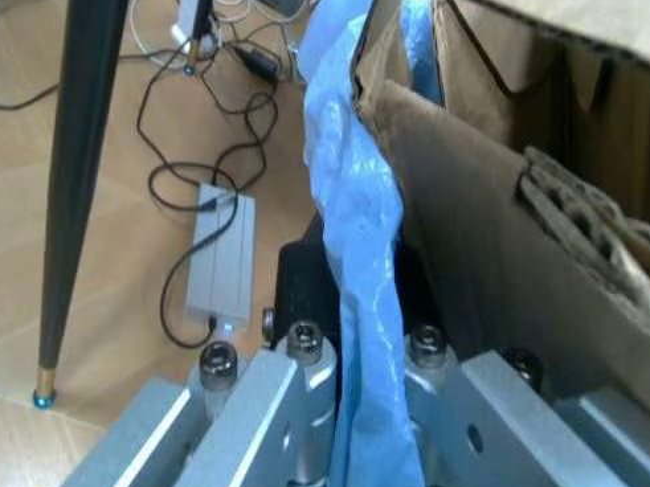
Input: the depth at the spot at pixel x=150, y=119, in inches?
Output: 41.3
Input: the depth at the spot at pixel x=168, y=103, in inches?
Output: 43.2
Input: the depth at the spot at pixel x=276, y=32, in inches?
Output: 56.3
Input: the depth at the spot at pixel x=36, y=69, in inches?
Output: 38.4
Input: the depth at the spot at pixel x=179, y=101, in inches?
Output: 44.1
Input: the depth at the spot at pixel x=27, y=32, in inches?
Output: 39.9
